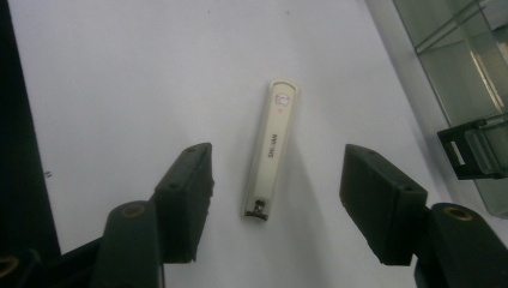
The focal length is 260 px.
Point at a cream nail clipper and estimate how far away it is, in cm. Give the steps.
Position in the image: (283, 90)
Endpoints: (255, 216), (286, 80)
Size in the image = sqrt((286 - 255)^2 + (216 - 80)^2) = 139 px
Physical size: about 6.9 cm
Distance from the camera = focal length * physical size / size in the image = 260 * 6.9 / 139 = 12.9 cm
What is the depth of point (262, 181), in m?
0.118
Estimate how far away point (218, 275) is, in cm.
12.5
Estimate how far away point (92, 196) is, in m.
0.127
